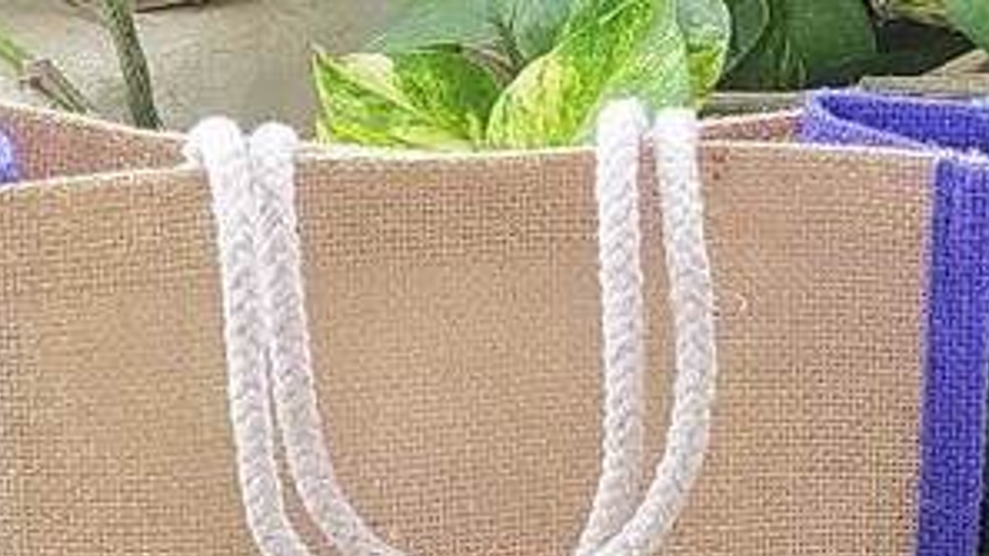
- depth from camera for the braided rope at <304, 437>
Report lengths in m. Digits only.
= 1.13
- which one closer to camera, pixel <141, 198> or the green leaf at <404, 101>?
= pixel <141, 198>
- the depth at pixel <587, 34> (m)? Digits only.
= 1.28
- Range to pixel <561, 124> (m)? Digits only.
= 1.29
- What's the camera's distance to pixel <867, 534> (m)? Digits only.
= 1.22
